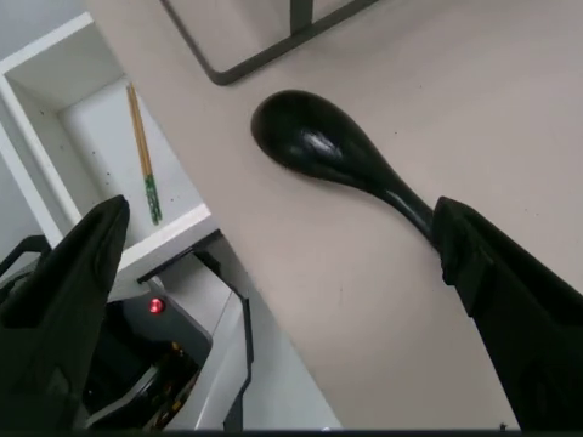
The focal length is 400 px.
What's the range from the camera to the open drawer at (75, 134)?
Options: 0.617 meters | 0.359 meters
0.617 meters

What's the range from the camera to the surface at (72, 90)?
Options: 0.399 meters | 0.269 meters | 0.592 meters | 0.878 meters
0.592 meters

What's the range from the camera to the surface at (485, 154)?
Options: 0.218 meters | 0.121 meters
0.218 meters

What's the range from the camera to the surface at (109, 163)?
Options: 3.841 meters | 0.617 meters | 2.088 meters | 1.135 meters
0.617 meters

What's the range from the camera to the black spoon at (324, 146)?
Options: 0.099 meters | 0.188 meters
0.188 meters

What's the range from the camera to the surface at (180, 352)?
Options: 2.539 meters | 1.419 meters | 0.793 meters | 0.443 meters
0.793 meters

